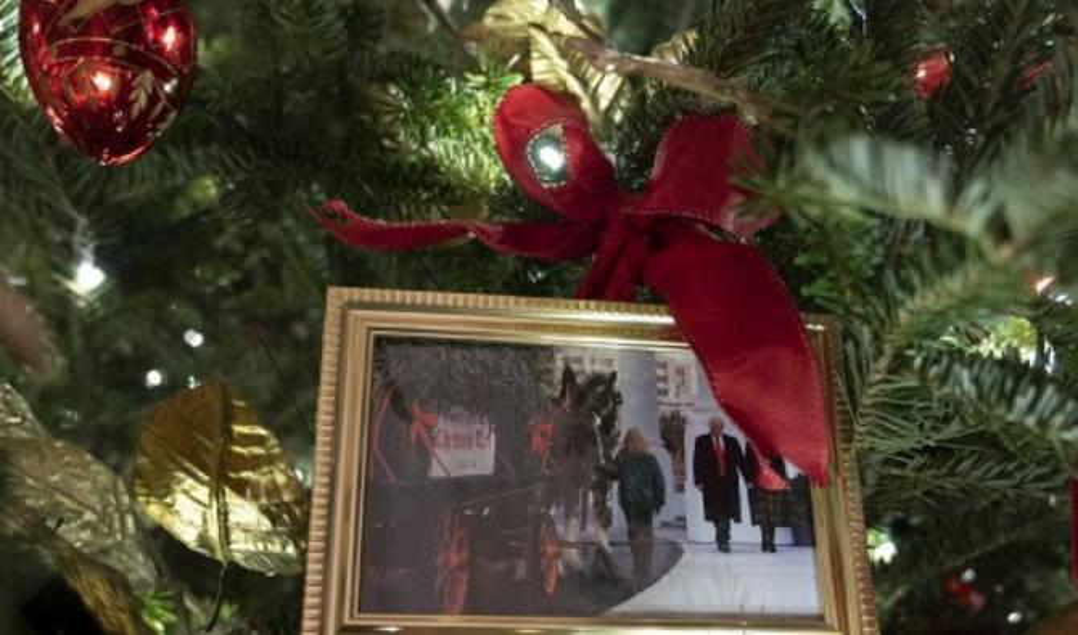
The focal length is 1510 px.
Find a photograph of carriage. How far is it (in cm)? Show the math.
Pixel: (559, 489)
Opposite edges: (366, 447), (813, 544)
Size in the image = √((813 - 366)² + (544 - 447)²) = 457 px
Actual size ≈ 13.9 cm
Depth = focal length · actual size / size in the image = 1510 · 13.9 / 457 = 45.9 cm
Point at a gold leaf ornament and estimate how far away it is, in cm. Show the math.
Pixel: (221, 481)
Opposite edges: (160, 404), (296, 573)
Size in the image = √((296 - 160)² + (573 - 404)²) = 217 px
Actual size ≈ 7.1 cm
Depth = focal length · actual size / size in the image = 1510 · 7.1 / 217 = 49.4 cm
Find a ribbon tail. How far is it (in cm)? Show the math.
Pixel: (454, 230)
Opposite edges: (316, 217), (599, 240)
Size in the image = √((599 - 316)² + (240 - 217)²) = 284 px
Actual size ≈ 9.6 cm
Depth = focal length · actual size / size in the image = 1510 · 9.6 / 284 = 51.0 cm
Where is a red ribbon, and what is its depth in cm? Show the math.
Pixel: (657, 259)
Opposite edges: (497, 148), (821, 385)
Size in the image = √((821 - 497)² + (385 - 148)²) = 401 px
Actual size ≈ 12.5 cm
Depth = focal length · actual size / size in the image = 1510 · 12.5 / 401 = 47.1 cm
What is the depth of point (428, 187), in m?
0.594
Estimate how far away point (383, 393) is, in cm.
45.9
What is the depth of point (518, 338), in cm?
46.9
